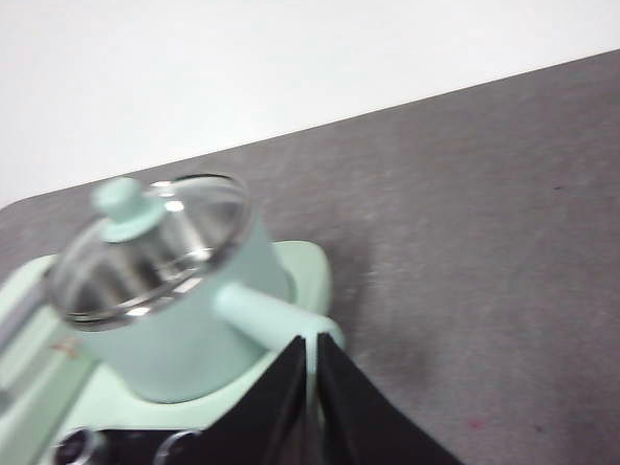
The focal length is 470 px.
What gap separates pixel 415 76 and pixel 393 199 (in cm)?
25.3

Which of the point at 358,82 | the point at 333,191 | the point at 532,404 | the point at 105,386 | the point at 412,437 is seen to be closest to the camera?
the point at 412,437

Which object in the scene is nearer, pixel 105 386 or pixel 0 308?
pixel 105 386

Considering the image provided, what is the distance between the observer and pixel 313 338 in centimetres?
24.0

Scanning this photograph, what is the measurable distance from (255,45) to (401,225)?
39.3cm

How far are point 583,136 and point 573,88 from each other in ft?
0.383

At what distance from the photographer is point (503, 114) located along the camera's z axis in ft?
1.938

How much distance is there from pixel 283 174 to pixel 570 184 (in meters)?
0.364

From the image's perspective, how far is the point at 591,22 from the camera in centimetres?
60.0

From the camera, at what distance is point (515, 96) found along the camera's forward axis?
614 mm

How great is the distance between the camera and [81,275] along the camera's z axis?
353mm

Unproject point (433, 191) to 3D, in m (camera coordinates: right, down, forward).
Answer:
(0.134, -0.045, 0.514)

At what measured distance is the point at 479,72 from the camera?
26.19 inches

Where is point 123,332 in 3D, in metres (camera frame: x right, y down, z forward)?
(-0.112, 0.060, 0.283)

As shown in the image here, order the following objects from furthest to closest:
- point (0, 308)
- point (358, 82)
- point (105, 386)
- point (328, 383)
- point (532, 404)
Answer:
point (358, 82), point (0, 308), point (105, 386), point (532, 404), point (328, 383)

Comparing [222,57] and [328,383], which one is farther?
[222,57]

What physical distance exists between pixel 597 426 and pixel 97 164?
0.893 meters

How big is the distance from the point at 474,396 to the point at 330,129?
1.666 ft

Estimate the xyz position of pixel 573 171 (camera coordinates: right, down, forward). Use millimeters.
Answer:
(254, -59, 459)

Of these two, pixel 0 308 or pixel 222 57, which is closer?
pixel 0 308

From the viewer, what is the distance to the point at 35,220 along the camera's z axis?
86.8 cm

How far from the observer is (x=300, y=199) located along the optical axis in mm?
602

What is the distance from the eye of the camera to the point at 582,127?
51.1 cm
